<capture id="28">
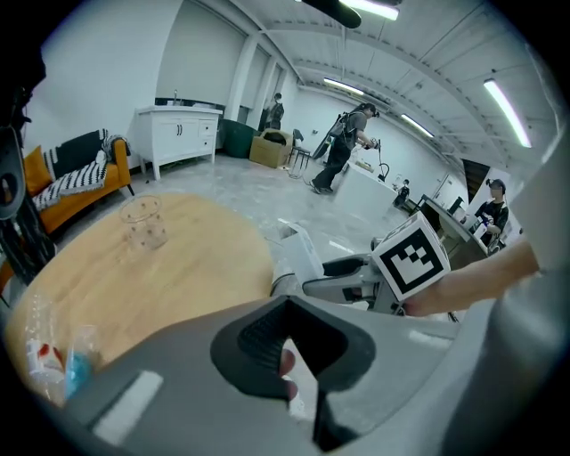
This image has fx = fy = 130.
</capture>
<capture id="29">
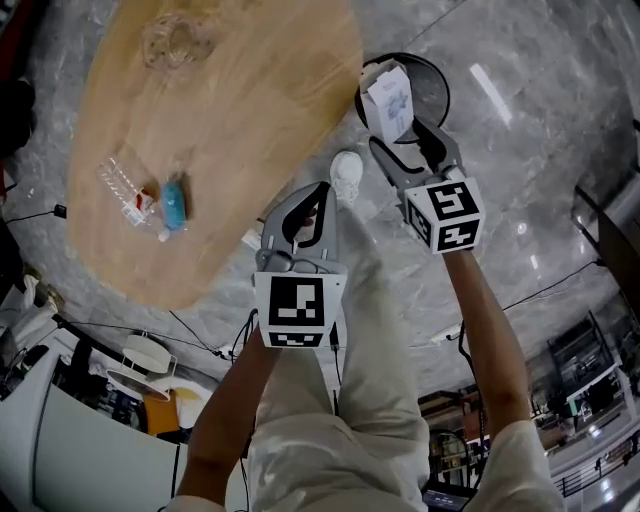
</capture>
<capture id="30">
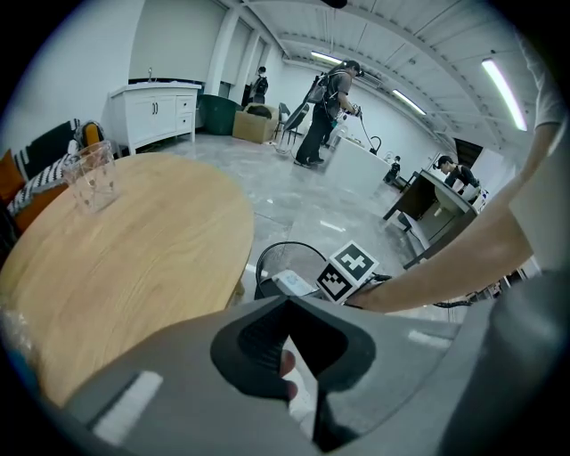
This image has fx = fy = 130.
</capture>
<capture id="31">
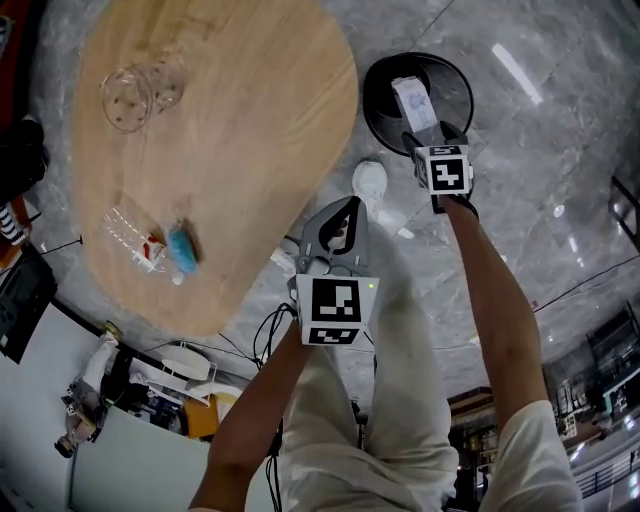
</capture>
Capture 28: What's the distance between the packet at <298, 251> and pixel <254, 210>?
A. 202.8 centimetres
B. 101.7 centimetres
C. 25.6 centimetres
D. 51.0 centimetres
B.
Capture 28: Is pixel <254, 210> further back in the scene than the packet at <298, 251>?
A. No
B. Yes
B.
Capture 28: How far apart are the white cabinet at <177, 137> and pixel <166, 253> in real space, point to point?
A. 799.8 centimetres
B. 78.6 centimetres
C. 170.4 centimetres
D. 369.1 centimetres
C.
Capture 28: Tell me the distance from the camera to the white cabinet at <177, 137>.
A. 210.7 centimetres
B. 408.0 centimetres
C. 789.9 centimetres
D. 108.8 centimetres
D.
